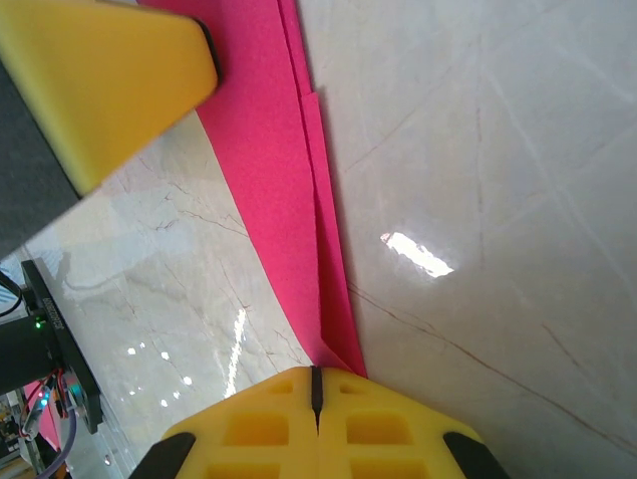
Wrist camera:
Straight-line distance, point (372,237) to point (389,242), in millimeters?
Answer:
About 4 mm.
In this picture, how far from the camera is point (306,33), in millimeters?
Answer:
73 mm.
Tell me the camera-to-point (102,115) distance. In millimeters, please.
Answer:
It's 73 mm away.
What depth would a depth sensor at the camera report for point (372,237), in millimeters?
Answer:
74 mm from the camera.
